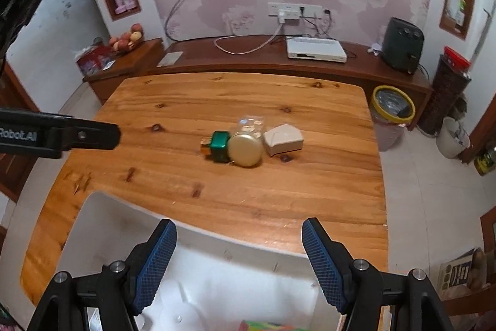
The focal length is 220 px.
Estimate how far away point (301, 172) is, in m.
0.312
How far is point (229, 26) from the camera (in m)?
1.204
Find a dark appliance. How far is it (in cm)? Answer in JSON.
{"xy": [403, 42], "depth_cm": 76.3}
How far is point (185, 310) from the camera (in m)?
0.204
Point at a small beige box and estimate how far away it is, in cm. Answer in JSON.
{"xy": [282, 139], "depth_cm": 31.9}
